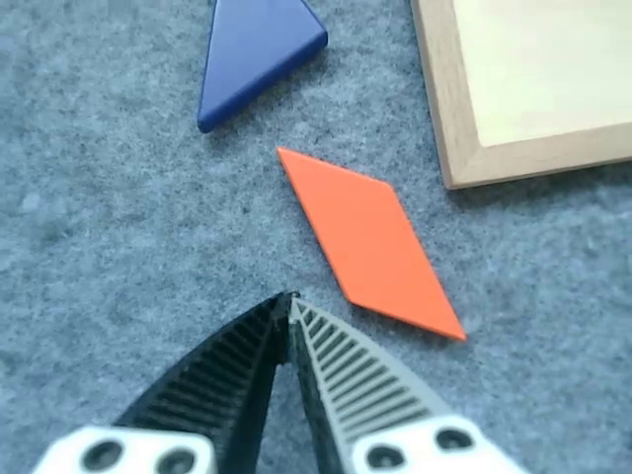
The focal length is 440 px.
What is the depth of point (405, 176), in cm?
13.2
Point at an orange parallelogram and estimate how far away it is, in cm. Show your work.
Position in the image: (370, 243)
Opposite edges: (330, 264), (410, 224)
Apparent size = sqrt((410 - 330)^2 + (264 - 224)^2) = 89 px
Actual size: about 2.5 cm
Distance = focal length * actual size / apparent size = 440 * 2.5 / 89 = 12.4 cm
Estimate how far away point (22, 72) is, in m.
0.138
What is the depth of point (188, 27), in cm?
13.6
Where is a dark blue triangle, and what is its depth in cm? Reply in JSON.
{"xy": [257, 48], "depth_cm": 12.7}
